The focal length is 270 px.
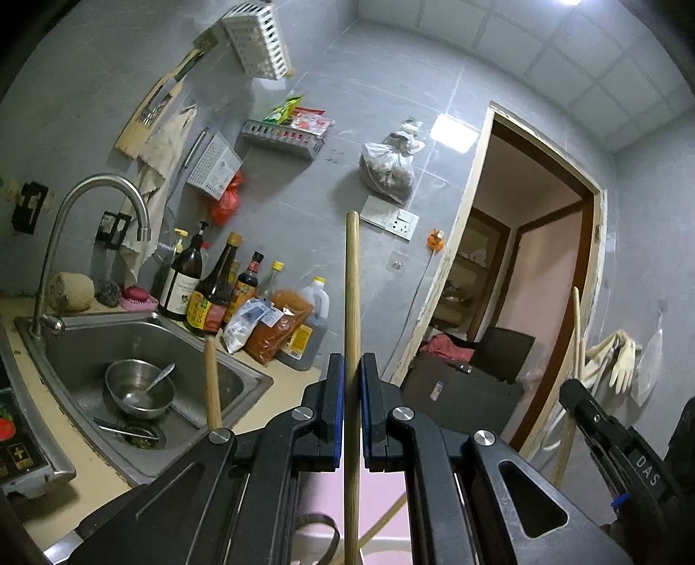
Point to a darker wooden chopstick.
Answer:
(351, 304)

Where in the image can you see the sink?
(65, 343)

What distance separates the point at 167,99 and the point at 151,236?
0.314m

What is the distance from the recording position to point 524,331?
1.403 m

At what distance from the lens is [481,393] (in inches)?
45.45

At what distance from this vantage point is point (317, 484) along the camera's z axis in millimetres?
281

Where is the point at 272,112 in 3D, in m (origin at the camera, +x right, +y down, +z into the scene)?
(-0.252, -0.595, 0.707)

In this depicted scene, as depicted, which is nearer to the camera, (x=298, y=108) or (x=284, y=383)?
(x=284, y=383)

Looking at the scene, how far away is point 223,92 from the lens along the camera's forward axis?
0.512m

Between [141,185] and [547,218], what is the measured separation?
2.184 meters

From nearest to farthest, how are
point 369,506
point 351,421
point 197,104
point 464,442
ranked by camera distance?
point 464,442
point 351,421
point 369,506
point 197,104

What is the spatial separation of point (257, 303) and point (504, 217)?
7.256ft

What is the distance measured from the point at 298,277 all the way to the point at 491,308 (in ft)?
5.733

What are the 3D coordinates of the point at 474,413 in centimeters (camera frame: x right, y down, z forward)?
(64.2, 61.2, 115.0)

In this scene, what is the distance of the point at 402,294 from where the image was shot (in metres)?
0.791

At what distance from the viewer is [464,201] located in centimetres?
80.4

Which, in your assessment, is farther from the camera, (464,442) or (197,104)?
(197,104)

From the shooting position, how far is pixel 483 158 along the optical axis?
81.1 centimetres

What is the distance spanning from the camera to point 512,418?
1.134 m
